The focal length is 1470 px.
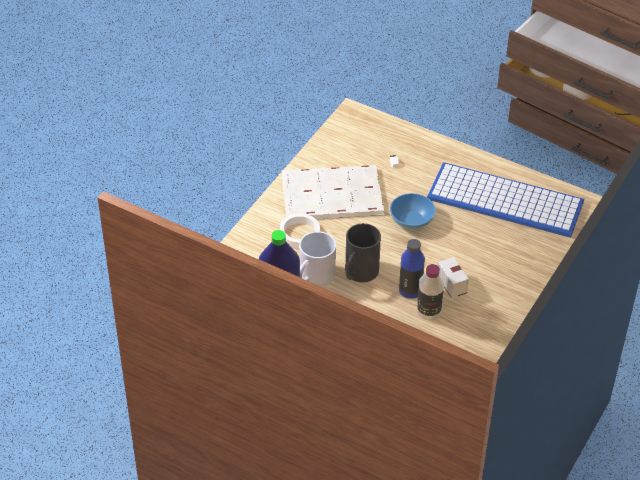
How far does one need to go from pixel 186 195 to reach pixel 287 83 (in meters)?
0.624

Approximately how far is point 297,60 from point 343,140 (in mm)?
1423

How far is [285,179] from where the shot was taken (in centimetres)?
359.8

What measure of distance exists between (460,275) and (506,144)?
60.67 inches

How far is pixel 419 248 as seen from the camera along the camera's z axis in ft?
10.695

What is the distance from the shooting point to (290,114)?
4.895 meters

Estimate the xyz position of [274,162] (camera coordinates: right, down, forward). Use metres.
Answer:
(-0.146, -0.249, 4.734)

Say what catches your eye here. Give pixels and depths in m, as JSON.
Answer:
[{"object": "book", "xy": [333, 192], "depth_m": 3.568}]

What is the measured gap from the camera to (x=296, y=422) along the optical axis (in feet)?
10.009

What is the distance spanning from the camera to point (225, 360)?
3039mm

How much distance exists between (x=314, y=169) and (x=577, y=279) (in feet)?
2.885

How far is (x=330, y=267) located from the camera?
334.7cm

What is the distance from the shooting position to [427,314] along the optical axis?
10.818ft

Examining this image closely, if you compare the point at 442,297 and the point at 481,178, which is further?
the point at 481,178

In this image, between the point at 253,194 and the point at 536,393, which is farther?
the point at 253,194

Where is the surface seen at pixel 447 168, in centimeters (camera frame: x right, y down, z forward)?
(31.4, -17.6, 362.8)

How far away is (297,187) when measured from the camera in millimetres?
3579
